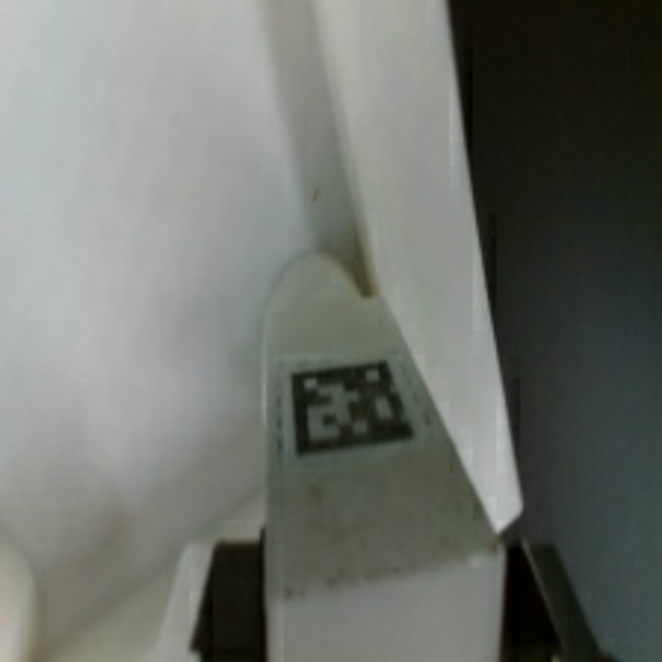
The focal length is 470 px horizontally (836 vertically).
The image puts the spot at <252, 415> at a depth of 14.8 centimetres.
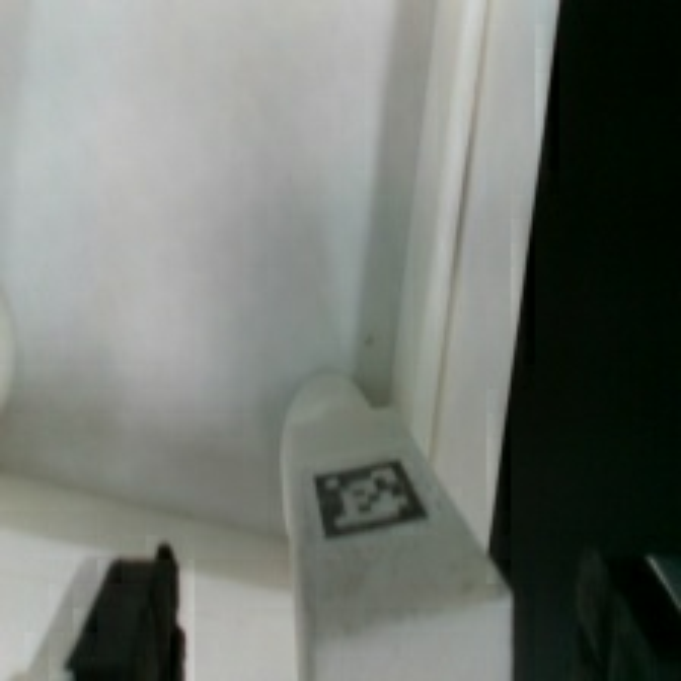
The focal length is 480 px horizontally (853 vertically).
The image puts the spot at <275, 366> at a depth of 15.6 centimetres.
